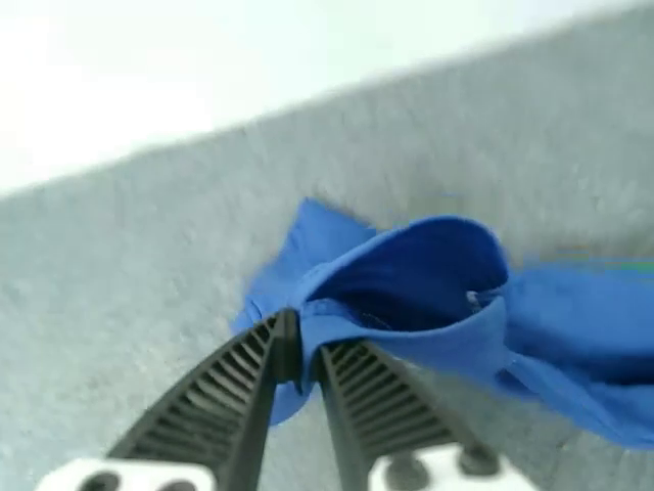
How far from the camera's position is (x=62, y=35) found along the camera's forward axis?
30.9 centimetres

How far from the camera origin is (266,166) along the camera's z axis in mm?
417

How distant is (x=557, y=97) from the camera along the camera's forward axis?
39.3 centimetres

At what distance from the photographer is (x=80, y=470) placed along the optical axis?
72 mm

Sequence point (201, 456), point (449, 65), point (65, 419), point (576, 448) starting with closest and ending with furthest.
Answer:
point (201, 456), point (576, 448), point (65, 419), point (449, 65)

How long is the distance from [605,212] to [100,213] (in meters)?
0.43

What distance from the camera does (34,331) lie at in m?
0.39

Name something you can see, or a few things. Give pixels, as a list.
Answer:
- blue shirt (429, 277)

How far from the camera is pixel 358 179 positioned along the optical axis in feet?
1.30

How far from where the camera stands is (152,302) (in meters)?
0.39

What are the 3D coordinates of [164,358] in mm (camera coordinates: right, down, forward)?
(-127, 88, 366)

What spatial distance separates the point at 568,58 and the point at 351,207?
23.2 centimetres

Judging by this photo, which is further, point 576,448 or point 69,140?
point 69,140

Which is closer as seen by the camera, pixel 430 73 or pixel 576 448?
pixel 576 448

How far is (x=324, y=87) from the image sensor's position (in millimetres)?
412

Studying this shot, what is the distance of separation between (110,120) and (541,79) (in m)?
0.37

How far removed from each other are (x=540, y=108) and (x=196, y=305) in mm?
331

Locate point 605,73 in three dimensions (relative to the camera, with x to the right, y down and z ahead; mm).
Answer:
(238, -147, 393)
